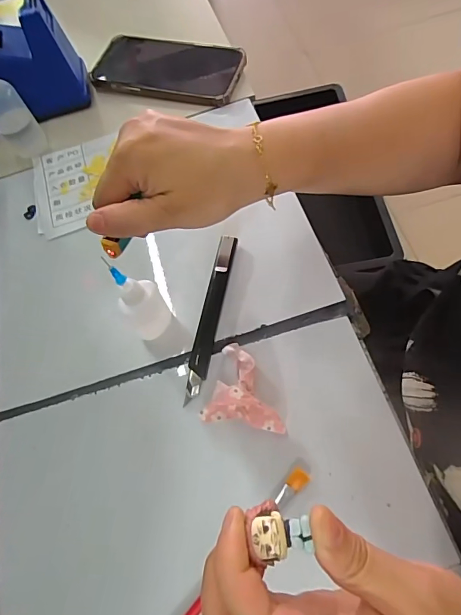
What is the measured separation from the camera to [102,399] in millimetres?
320

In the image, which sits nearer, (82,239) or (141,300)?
(141,300)

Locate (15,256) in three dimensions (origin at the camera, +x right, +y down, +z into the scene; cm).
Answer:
(-20.0, -4.8, 38.7)

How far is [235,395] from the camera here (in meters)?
0.28

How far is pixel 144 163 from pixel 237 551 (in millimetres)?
185

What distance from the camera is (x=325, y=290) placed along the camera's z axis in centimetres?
33.5

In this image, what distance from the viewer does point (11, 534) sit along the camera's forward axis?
11.19 inches

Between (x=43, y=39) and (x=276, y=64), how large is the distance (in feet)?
5.06

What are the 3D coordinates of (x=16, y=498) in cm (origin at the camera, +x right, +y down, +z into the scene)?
(-15.0, 13.3, 29.6)

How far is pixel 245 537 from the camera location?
0.511ft

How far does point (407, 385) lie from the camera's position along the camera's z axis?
0.971ft

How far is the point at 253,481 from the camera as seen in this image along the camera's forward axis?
0.28m

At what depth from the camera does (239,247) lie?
354mm

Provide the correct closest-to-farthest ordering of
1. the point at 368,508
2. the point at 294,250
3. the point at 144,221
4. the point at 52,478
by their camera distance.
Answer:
the point at 144,221, the point at 368,508, the point at 52,478, the point at 294,250

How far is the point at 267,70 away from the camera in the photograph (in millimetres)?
1697

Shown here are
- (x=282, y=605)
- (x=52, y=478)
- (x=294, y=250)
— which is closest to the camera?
(x=282, y=605)

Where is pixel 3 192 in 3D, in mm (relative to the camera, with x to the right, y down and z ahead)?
(-233, -118, 425)

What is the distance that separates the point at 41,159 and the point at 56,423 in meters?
0.28

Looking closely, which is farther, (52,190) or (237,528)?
(52,190)

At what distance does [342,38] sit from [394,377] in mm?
1830

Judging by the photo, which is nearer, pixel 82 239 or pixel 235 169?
pixel 235 169

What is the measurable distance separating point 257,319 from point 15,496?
215 millimetres

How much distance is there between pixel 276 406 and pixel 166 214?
0.522 ft
